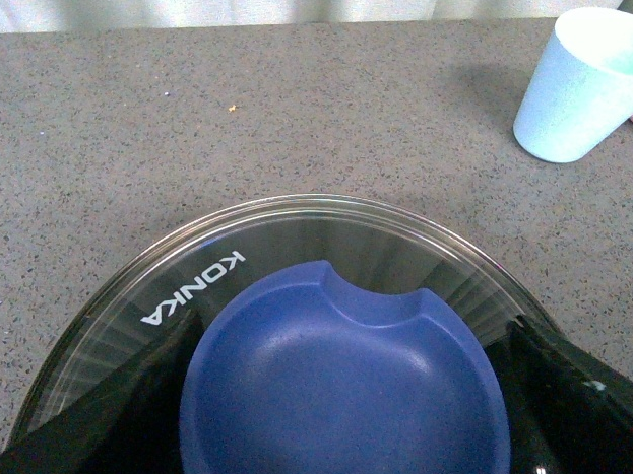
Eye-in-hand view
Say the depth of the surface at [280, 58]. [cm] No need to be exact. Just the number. 36
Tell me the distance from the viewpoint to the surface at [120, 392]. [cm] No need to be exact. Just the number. 7
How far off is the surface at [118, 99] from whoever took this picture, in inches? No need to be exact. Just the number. 12
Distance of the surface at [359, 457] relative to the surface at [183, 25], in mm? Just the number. 411
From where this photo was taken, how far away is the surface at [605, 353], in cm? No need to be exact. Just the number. 22
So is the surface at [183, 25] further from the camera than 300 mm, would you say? Yes.
